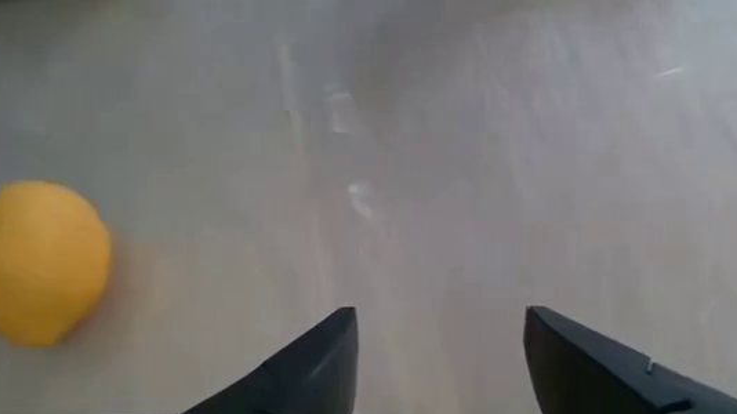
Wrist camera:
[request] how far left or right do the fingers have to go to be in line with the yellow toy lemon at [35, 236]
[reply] Roughly 17.6 cm to the left.
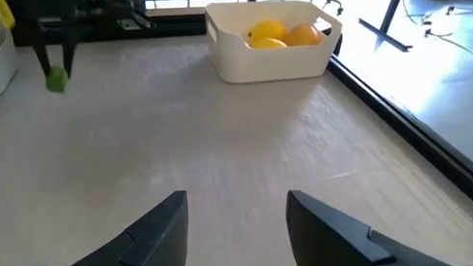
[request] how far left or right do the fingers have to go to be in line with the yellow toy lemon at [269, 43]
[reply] Roughly 7.4 cm to the right.
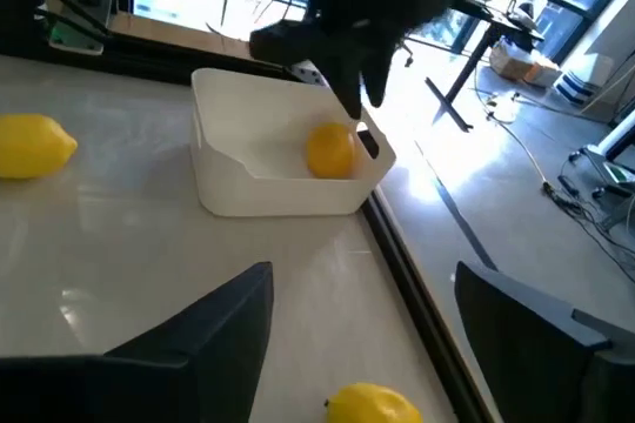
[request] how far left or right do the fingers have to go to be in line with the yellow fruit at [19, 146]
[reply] Roughly 25.5 cm to the left.
